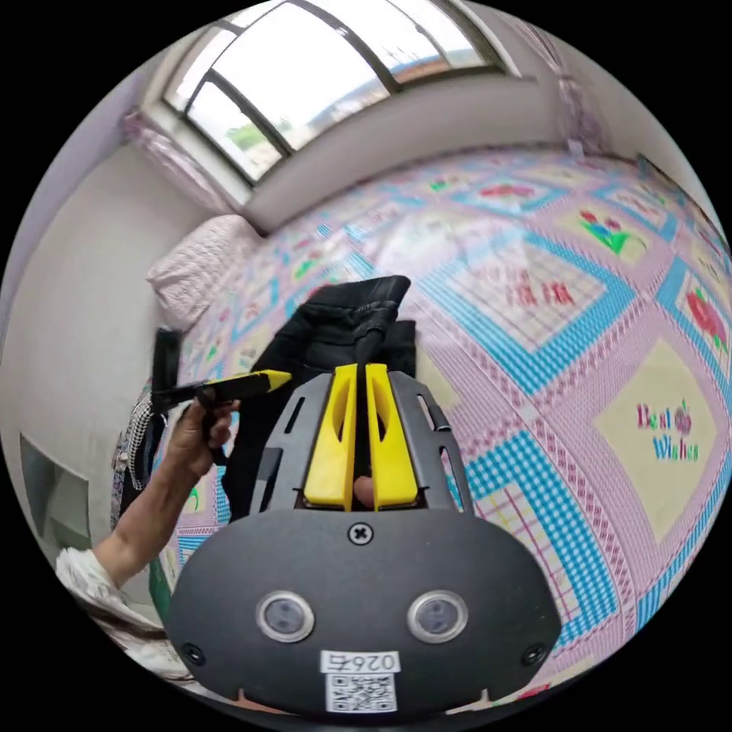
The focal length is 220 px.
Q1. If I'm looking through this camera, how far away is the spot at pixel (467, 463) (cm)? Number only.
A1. 20.2

